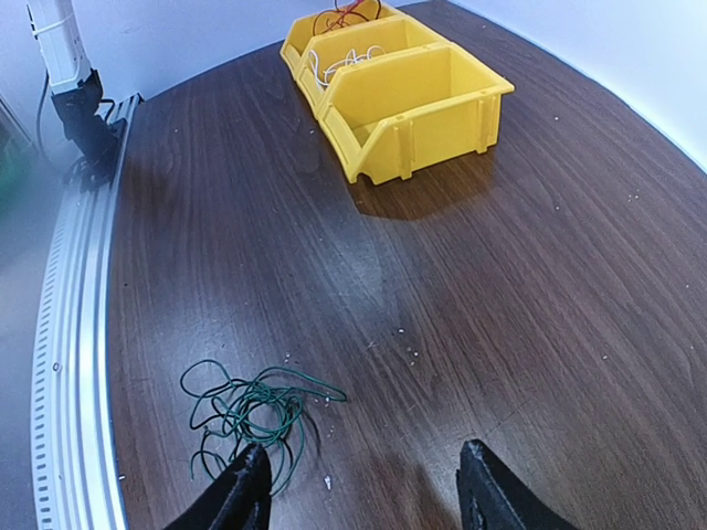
the yellow bin at (403, 133) relative offset (hand frame): Right: 0.037 meters / up: 0.065 meters / forward: 0.273 meters.
